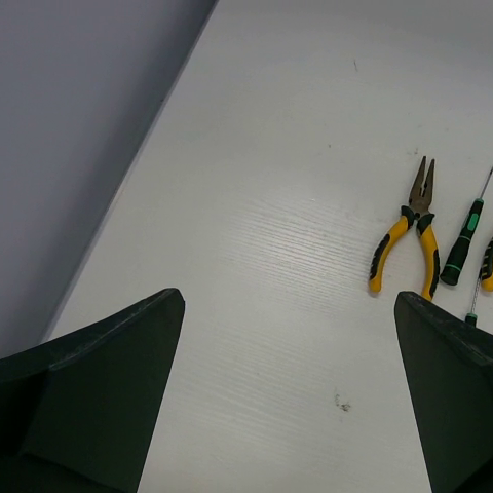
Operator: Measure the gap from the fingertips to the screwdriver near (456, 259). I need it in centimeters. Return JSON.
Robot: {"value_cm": 28.7}
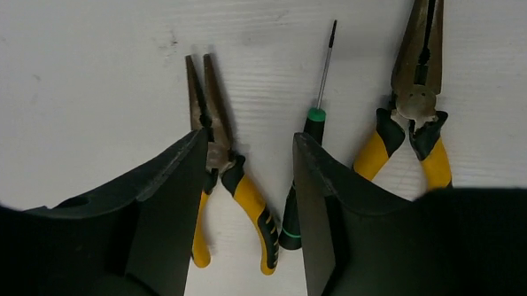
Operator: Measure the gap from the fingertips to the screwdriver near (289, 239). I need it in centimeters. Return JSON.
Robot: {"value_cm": 10.0}
